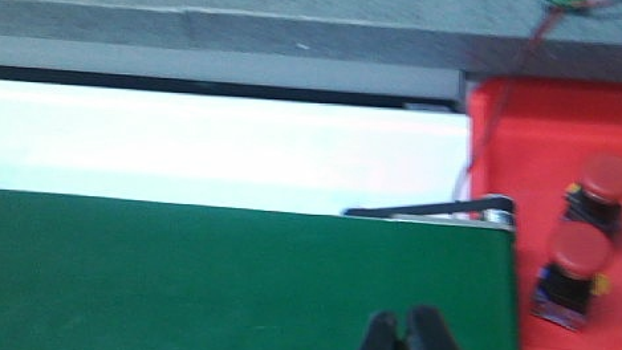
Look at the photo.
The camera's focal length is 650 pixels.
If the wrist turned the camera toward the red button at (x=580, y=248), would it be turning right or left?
right
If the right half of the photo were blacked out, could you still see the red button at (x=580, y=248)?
no
